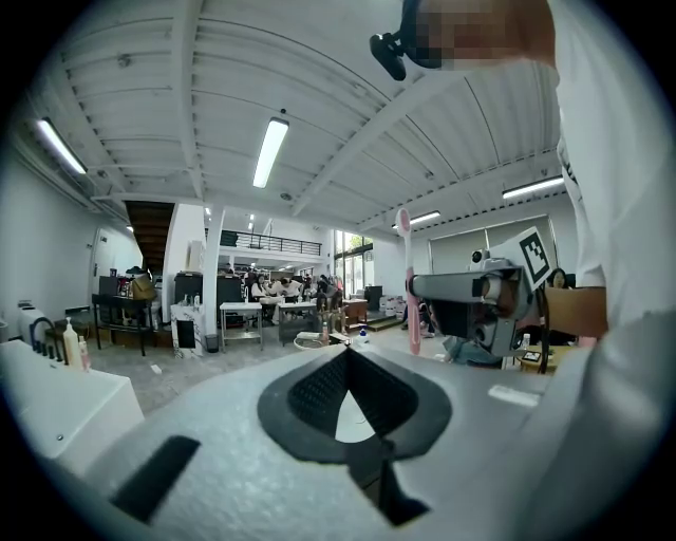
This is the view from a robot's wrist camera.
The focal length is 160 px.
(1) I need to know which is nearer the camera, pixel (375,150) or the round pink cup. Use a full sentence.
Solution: The camera can't see the round pink cup from here.
(2) Locate the toothbrush with one point.
Solution: (413,314)
